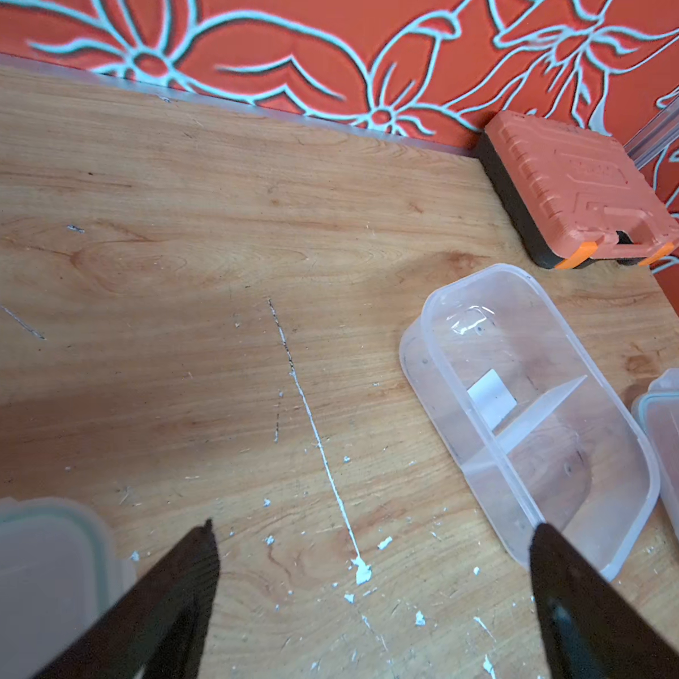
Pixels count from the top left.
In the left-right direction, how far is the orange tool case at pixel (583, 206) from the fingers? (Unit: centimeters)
24.2 centimeters to the right
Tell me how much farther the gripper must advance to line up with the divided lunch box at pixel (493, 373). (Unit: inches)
about 8.8 inches
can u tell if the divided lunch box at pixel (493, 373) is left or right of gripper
right
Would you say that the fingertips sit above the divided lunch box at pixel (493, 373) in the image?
no
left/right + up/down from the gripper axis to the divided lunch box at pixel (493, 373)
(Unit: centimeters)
11.0 centimeters to the right, 9.8 centimeters down
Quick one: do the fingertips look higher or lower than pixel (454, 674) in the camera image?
higher
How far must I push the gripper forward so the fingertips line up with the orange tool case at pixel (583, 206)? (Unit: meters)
about 0.379 meters
